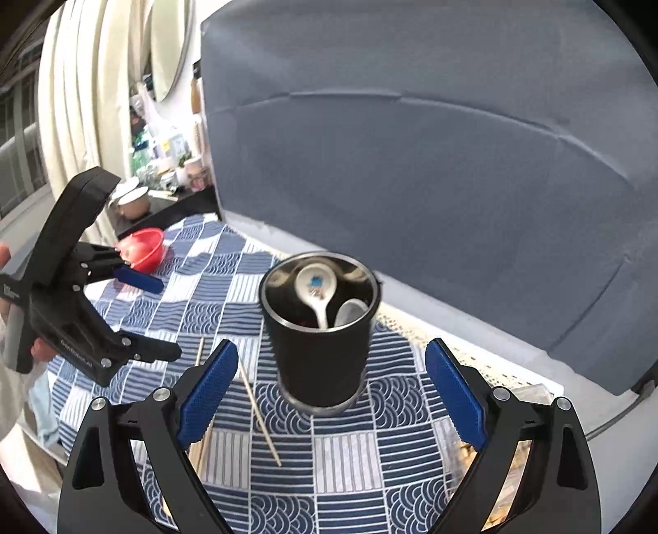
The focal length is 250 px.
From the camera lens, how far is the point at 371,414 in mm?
267

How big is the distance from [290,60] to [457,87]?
289 millimetres

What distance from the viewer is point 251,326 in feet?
1.24

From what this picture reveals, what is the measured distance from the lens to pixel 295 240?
22.31 inches

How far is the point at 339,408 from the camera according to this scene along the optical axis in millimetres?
272

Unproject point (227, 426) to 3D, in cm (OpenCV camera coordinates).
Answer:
(-12.3, 18.6, 24.9)

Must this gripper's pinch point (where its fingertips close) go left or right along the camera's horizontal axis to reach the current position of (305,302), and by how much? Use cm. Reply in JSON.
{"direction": "left", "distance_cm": 2.5}

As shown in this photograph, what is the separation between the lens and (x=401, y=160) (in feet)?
1.05

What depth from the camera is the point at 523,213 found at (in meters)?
0.24

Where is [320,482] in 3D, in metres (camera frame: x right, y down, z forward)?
(-0.008, 0.224, 0.203)

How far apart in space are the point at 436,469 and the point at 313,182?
486mm

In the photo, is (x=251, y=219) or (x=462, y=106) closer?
(x=462, y=106)

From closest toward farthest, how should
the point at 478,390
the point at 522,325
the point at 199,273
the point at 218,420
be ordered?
the point at 478,390
the point at 218,420
the point at 522,325
the point at 199,273

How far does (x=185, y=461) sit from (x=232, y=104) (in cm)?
64.1

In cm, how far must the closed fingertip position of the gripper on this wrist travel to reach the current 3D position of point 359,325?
6.1

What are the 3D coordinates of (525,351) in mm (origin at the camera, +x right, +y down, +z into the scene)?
(327, 129, 311)

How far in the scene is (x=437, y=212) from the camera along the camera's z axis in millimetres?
327

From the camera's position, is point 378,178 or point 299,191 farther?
point 299,191

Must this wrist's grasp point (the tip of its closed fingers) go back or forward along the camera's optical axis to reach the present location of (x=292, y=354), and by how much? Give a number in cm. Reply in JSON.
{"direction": "forward", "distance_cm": 7.6}

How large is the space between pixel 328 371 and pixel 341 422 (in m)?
0.10

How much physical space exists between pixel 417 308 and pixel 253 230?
458 millimetres

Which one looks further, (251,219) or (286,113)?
(251,219)

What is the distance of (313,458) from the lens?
0.743ft

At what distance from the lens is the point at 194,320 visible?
38.1cm

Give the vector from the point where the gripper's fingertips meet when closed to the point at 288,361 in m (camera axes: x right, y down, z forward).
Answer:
(-0.037, 0.043, 0.089)

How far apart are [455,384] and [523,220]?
280 millimetres

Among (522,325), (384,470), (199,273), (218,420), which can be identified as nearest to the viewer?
(384,470)
